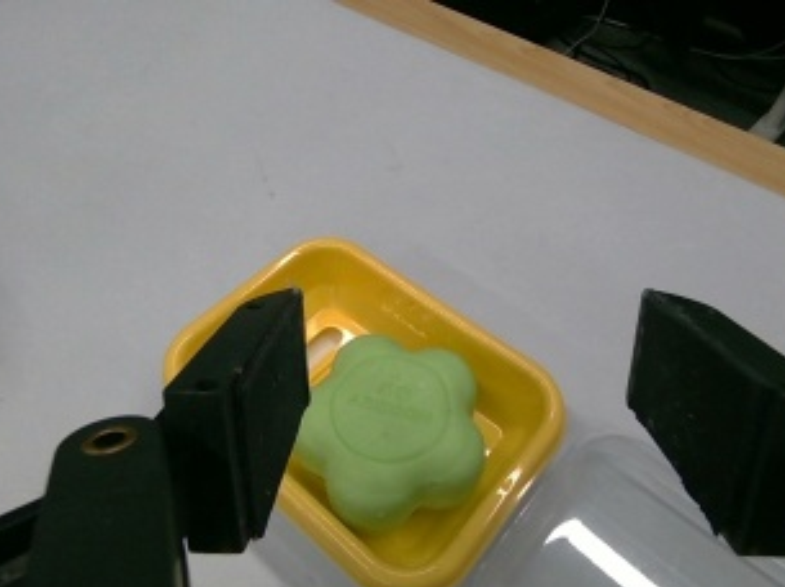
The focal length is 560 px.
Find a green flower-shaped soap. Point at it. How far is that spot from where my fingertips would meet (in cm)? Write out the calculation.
Where the fingertips would meet: pixel (465, 341), depth: about 11.2 cm
Green flower-shaped soap: pixel (389, 441), depth: about 17.0 cm
Ahead = object depth - fingertip depth = 17.0 - 11.2 = 5.8 cm
Right of the fingertips: about -1.8 cm
Down from the fingertips: about 3.4 cm
Distance = sqrt(ahead^2 + right^2 + down^2) = sqrt(5.8^2 + (-1.8)^2 + 3.4^2) = 7.0 cm
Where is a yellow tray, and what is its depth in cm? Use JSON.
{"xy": [407, 562], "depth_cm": 17.0}
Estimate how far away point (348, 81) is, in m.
0.369
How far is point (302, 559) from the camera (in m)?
0.192
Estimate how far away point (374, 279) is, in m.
0.229
